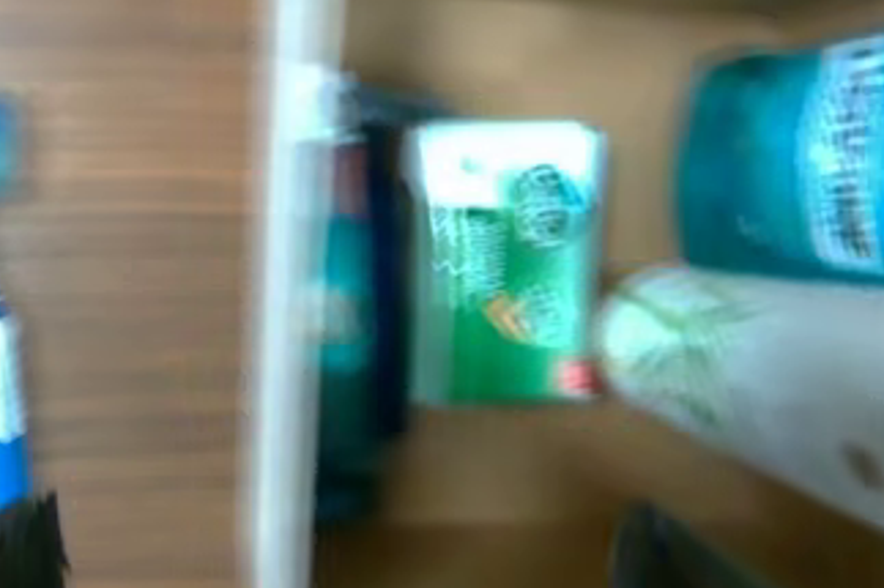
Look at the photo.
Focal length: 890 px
From this vantage point, how far off is the green-and-white Dettol soap pack at x=499, y=173? Answer in centimeters. A rough figure will do.
Answer: 28cm
Would a 3cm slot accommodate the green-and-white Dettol soap pack at x=499, y=173 widthwise?
Answer: no
How long would the green-and-white Dettol soap pack at x=499, y=173 be if I held it up to a ruler? Answer in centimeters. A rough figure will do.
Answer: 9cm
